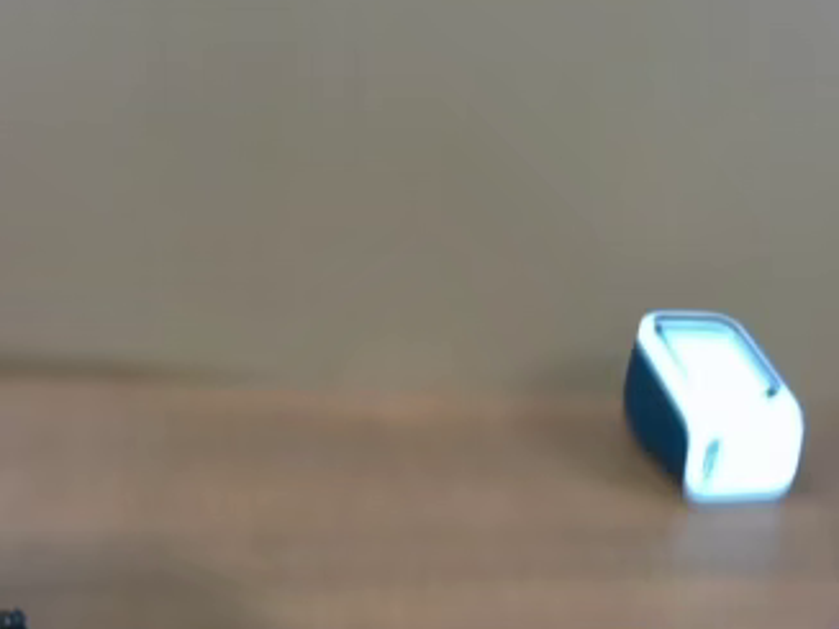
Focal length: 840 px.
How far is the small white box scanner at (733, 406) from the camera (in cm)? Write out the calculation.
Physical size ~ 11.8 cm
Opposite edges: (624, 406), (799, 406)
Apparent size = 799 - 624 = 175 px
Distance from the camera = focal length * physical size / apparent size = 840 * 11.8 / 175 = 56.6 cm
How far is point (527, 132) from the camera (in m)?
0.595
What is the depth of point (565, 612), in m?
0.432
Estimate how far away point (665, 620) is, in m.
0.434
